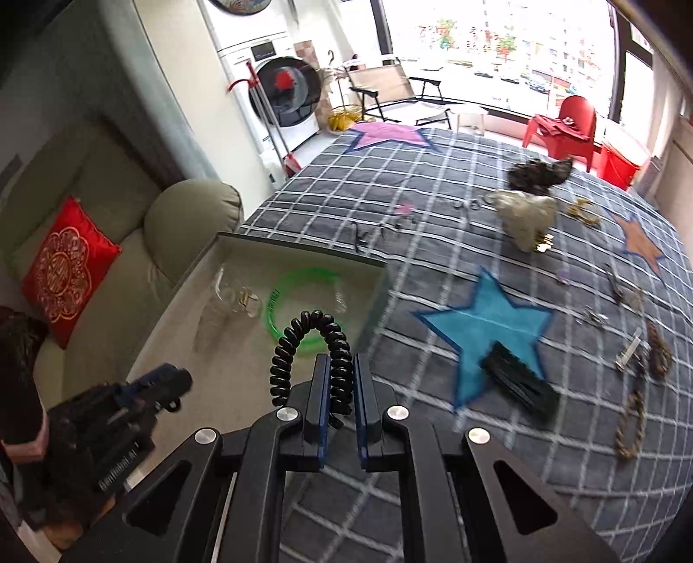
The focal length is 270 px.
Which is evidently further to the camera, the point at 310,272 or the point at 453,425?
the point at 310,272

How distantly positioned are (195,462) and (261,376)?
0.167 m

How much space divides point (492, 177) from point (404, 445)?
380 millimetres

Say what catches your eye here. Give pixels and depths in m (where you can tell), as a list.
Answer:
- black spiral hair tie (312, 342)
- black hair clip (520, 383): 0.162 m
- checked bedcover (433, 375): 0.189 m
- cream pouch (524, 212): 0.207 m

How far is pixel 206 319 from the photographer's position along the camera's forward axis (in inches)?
9.55

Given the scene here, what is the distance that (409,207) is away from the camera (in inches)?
11.69

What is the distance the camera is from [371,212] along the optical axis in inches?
11.95

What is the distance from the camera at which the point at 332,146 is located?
1.421 feet

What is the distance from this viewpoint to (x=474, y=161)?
0.337 metres

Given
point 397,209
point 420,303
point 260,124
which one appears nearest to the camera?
point 420,303

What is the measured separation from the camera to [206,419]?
0.198m

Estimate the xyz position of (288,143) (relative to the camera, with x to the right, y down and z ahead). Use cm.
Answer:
(-34.3, -103.1, 156.7)

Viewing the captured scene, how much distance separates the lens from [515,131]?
128.3 cm

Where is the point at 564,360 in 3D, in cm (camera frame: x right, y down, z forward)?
(19.2, 5.5, 16.2)

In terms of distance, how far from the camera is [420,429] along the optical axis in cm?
6.6

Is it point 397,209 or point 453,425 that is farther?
point 397,209

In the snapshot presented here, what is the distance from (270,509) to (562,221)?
15.21 inches

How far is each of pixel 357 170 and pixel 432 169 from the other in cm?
11.1
